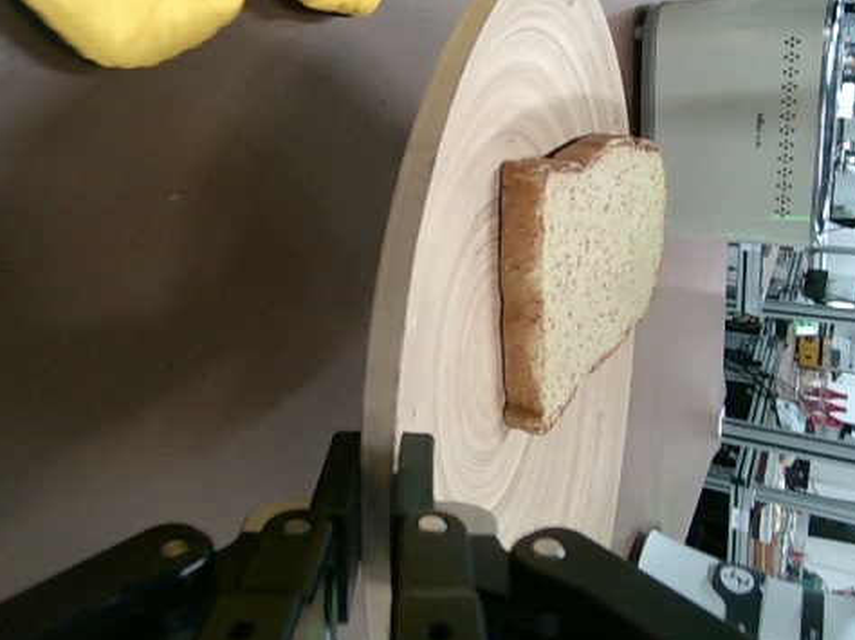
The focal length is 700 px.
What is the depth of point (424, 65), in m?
0.36
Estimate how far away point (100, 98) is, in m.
0.21
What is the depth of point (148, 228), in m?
0.23
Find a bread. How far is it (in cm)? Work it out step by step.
Pixel: (581, 210)
Edge pixels: (582, 137), (582, 383)
Size in the image = 383 - 137 = 246 px
Actual size ~ 9.1 cm
Distance = focal length * actual size / size in the image = 700 * 9.1 / 246 = 25.9 cm
